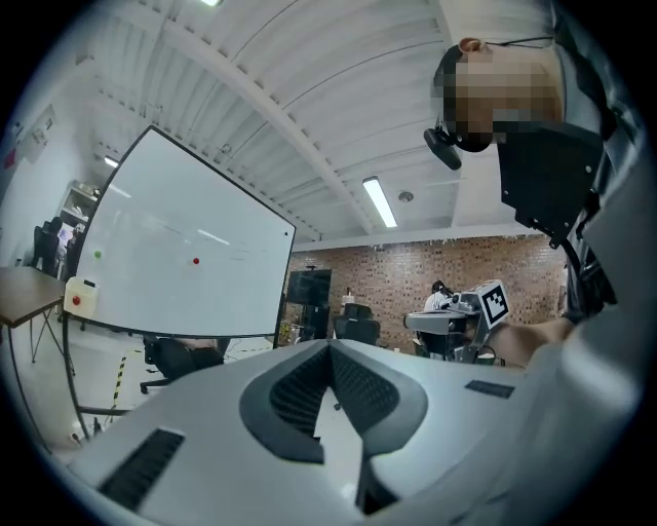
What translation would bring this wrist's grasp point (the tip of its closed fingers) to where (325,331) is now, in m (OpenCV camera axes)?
(-0.190, 1.826, 3.674)

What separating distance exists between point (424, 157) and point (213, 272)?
2.92m

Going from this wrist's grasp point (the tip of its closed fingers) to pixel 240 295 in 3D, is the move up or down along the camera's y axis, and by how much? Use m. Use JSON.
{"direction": "down", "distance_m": 0.199}

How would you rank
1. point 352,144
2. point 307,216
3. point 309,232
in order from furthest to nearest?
1. point 309,232
2. point 307,216
3. point 352,144

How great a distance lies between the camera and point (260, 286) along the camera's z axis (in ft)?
3.66

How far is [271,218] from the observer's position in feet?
4.11

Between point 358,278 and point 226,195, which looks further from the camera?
point 358,278

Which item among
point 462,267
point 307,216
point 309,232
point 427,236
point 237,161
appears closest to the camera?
point 237,161

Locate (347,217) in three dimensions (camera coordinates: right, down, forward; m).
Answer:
(0.385, -1.102, 4.025)

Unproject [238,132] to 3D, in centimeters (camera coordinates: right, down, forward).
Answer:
(-145.9, -196.4, 177.6)

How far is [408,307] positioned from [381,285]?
2.665 ft

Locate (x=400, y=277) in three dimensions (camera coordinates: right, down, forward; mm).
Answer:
(1585, 449, 3439)

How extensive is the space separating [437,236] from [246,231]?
152.02 inches

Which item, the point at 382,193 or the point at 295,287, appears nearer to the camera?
the point at 382,193

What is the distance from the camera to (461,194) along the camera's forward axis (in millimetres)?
2154

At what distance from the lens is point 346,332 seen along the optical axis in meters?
1.77

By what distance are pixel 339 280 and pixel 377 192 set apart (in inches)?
103.85

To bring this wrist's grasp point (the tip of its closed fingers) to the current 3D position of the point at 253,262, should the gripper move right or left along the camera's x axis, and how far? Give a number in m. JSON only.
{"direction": "left", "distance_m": 0.600}

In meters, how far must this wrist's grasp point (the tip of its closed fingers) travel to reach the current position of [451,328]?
0.21

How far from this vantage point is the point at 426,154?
6.140 ft

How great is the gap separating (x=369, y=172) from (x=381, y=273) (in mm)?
2325

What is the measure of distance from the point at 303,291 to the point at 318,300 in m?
0.51

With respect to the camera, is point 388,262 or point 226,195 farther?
point 388,262

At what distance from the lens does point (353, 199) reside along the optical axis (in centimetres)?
317.2

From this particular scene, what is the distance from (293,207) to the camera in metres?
3.81

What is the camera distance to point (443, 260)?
120.70 inches

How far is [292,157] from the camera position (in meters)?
2.30
